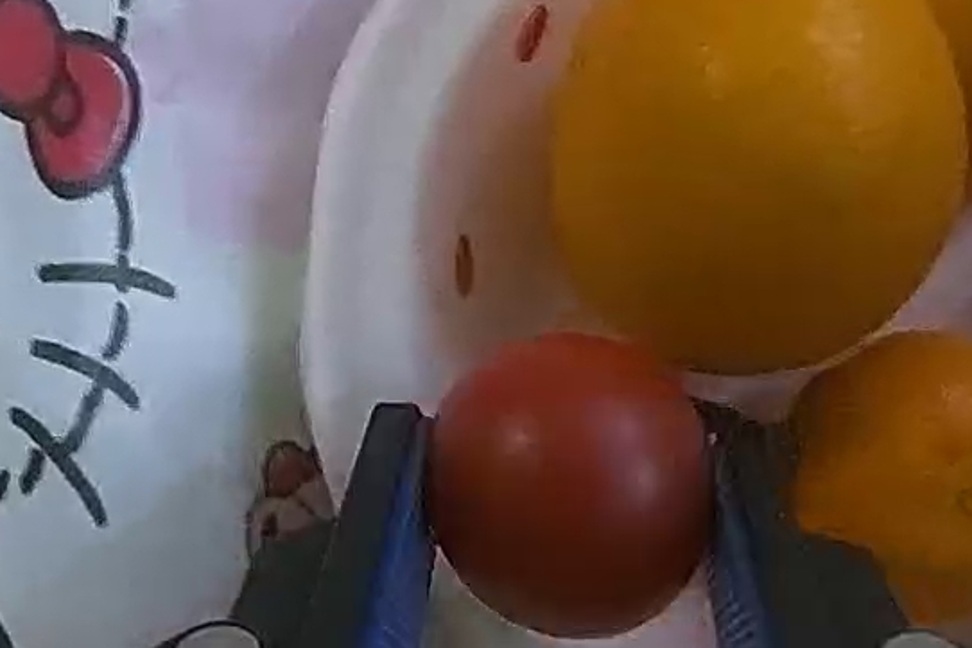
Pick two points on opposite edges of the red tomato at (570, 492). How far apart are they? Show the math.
Actual size ≈ 3.3 cm
Edges: (570, 331), (570, 639)
Size in the image = 639 - 331 = 308 px
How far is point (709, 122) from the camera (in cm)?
12.6
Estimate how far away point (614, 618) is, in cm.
10.7
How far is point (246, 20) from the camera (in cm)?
15.9
